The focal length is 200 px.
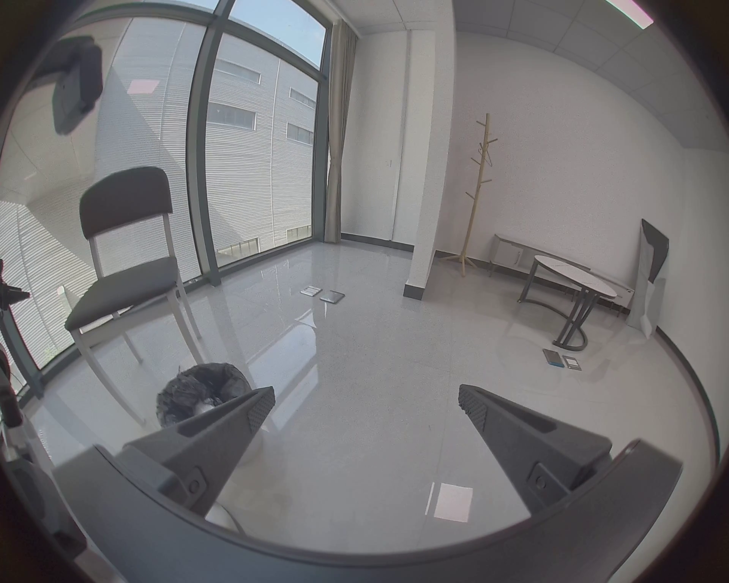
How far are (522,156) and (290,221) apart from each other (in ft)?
8.67

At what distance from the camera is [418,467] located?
0.44m

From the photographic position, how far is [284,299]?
1184mm

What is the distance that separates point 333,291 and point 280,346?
58.4 centimetres

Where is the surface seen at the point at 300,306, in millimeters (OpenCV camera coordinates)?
(-381, 92, 1131)

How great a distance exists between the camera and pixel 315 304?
116.9 cm

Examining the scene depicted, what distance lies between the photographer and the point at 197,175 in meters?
0.89

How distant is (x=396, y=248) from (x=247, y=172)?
1853 mm

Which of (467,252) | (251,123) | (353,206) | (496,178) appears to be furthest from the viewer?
(353,206)

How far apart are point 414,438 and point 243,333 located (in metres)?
0.88

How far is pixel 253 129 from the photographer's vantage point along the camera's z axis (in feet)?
4.10

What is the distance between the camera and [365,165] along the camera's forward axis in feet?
7.22

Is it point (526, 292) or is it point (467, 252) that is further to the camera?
point (467, 252)

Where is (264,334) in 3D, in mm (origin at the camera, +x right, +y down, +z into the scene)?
(-495, 211, 891)

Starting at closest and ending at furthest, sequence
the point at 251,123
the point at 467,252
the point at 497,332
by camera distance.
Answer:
1. the point at 497,332
2. the point at 251,123
3. the point at 467,252

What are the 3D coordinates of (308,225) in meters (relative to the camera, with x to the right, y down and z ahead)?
(-0.708, -0.833, 2.369)

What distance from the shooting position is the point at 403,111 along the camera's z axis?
174.5 cm

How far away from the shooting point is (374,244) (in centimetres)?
255.8

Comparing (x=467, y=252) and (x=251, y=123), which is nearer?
(x=251, y=123)

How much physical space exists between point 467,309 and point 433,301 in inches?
9.88

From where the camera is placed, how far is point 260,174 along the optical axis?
4.916 feet

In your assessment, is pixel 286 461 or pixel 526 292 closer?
pixel 286 461

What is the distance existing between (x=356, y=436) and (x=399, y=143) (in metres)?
2.63
